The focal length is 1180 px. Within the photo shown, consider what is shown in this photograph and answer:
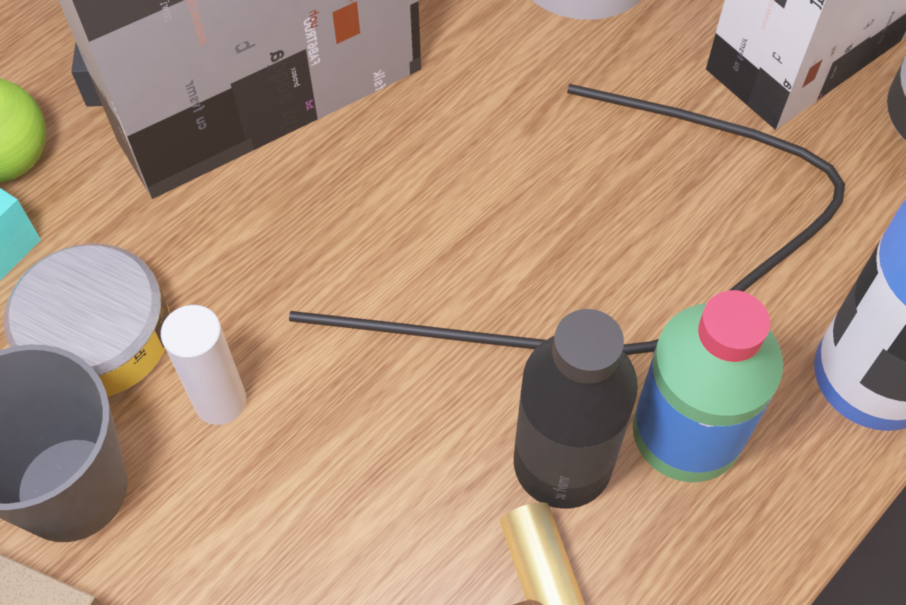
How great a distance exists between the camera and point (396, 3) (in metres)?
0.700

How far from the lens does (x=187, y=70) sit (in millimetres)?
647

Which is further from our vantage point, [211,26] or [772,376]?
[211,26]

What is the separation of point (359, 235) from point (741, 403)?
261mm

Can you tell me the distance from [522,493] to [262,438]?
144 mm

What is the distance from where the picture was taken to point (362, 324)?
0.668m

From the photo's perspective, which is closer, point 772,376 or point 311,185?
point 772,376

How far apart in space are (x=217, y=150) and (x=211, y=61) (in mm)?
75

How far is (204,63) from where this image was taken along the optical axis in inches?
25.58

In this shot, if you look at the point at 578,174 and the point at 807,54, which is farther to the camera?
the point at 578,174

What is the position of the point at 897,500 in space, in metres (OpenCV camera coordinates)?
(0.528, 0.235, 1.401)

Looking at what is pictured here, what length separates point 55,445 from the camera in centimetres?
63.5

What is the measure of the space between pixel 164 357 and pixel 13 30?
274mm

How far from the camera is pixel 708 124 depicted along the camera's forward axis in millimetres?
738

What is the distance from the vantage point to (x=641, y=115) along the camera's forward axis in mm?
747

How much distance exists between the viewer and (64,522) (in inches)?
22.59

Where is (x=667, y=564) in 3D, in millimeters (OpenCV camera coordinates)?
(110, 135, 607)
